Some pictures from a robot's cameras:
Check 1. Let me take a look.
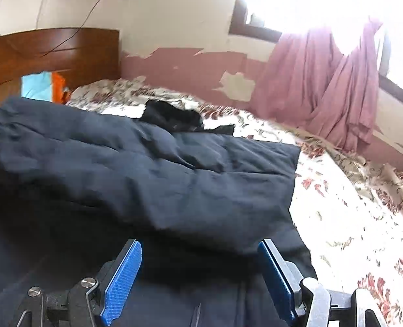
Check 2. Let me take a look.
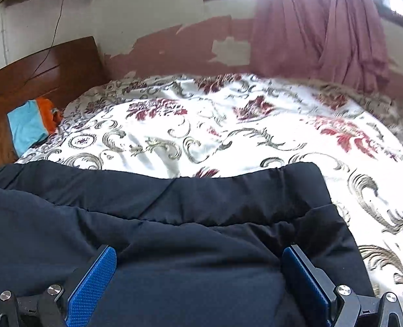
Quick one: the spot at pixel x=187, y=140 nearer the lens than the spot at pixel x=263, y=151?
no

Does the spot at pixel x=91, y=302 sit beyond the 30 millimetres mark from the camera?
yes

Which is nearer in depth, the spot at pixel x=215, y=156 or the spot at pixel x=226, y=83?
spot at pixel x=215, y=156

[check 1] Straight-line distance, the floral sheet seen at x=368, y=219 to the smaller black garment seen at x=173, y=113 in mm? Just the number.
685

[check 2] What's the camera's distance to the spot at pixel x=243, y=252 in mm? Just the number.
111

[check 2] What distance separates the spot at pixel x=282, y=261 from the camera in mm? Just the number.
104

